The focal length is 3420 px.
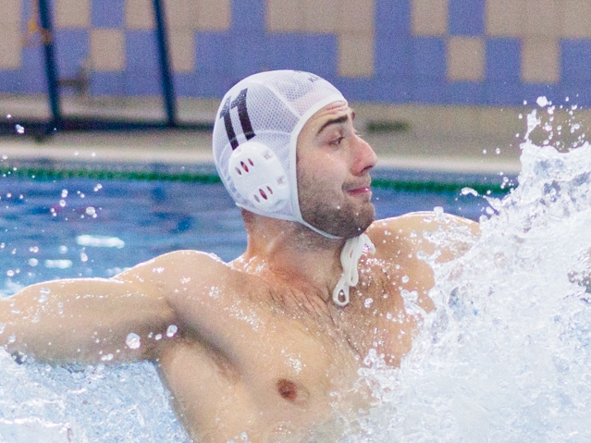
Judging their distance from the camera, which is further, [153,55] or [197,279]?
[153,55]

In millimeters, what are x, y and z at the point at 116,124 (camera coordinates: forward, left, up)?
(17336, 906, 493)

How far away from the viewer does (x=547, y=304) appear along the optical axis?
620 centimetres

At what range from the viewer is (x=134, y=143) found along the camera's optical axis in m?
16.0

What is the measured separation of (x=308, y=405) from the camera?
5.64 m

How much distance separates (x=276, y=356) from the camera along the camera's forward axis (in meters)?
5.66

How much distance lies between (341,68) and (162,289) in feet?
45.4

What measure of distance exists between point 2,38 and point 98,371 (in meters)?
14.0

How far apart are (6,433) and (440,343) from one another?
791mm

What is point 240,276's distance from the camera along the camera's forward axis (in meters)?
5.81

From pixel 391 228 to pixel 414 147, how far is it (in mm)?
10112

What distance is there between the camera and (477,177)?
14.4 m

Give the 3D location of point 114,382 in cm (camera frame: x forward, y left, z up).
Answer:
(632, 33, -30)

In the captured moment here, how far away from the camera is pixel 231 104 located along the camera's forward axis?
5848 millimetres

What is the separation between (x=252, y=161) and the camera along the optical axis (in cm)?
567

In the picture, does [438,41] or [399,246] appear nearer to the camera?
[399,246]

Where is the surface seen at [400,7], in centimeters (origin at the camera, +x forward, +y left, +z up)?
(1937, -60, 121)

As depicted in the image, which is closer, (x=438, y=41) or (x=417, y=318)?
(x=417, y=318)

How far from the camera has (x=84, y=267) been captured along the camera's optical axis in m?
11.5

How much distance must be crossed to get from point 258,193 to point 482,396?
0.58 meters

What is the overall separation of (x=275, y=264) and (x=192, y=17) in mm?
13844
